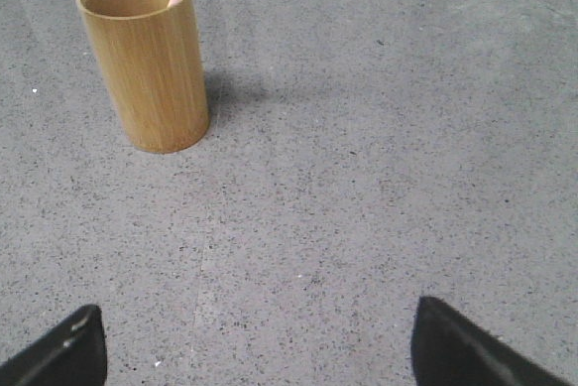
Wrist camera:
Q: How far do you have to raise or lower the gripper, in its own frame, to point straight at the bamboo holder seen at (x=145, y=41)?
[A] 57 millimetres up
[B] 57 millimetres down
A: A
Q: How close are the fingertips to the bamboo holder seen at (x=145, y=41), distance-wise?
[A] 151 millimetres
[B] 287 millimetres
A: B
